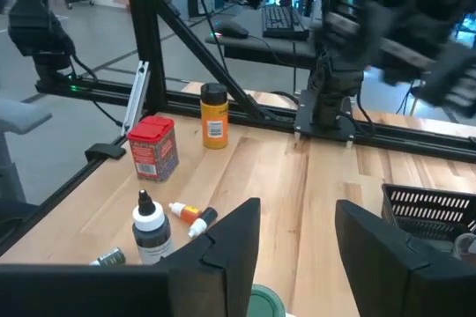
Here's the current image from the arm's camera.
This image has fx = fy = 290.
Query: what move in the camera's directions, left/right, up/down and forward/back, gets the red box at 151,136 to where the green-lidded jar at 264,305 is? [cm] Round it. Use signs: + is right and down and forward.
Result: +17, +14, -20
Query: Suppose the bottle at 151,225 doesn't move. Would the red box at 151,136 have to travel farther from the camera or closer to the camera to reach it?
Result: closer
Query: Is the red box at 151,136 too big across to fit between gripper fingers set to 20 cm? (Y/N)
Result: N
Query: Given the green-lidded jar, is the bottle left or right of it in the image?
Result: left
Query: Picture-wise, does getting the red box at 151,136 to the bottle require moving it down or up?
Result: down
